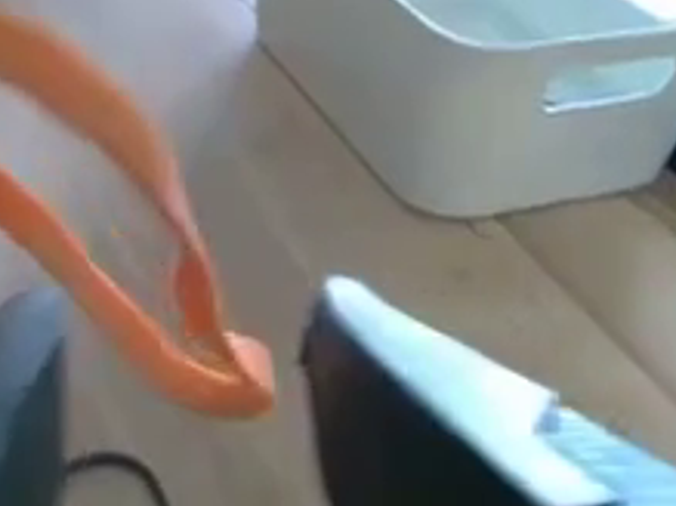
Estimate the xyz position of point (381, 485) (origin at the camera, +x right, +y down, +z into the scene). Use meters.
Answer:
(0.003, 0.019, 0.088)

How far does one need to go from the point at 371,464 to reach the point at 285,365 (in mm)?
248

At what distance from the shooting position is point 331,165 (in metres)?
0.431

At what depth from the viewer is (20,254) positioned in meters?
0.353

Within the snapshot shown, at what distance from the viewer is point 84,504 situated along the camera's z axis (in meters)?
0.279

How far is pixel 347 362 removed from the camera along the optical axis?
0.094 meters

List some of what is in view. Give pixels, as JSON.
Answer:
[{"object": "orange rubber band", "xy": [81, 229]}]

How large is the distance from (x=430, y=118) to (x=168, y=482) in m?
0.170

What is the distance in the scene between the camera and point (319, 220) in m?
0.401

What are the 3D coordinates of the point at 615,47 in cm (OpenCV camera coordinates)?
(9.6, -7.4, 38.0)

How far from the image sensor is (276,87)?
0.476m

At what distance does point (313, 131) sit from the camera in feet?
1.480

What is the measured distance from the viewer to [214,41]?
0.504m

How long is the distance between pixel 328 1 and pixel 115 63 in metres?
0.112

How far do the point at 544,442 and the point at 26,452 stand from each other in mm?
36
